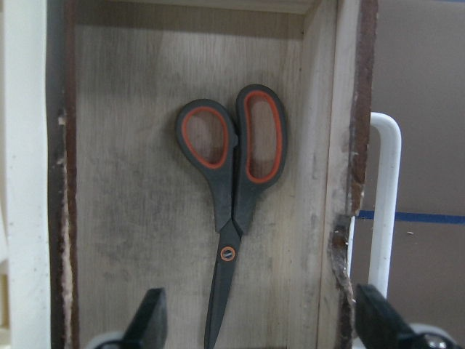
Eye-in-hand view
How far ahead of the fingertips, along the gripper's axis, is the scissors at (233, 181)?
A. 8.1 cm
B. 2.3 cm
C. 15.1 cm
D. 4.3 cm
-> A
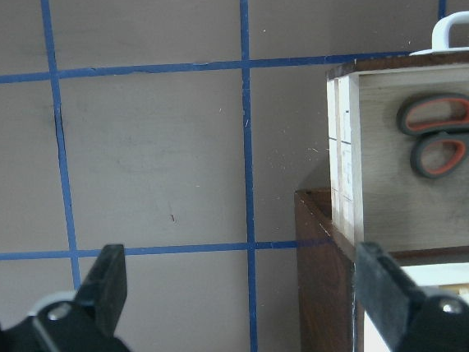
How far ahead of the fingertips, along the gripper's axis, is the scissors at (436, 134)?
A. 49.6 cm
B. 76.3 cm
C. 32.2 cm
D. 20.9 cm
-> D
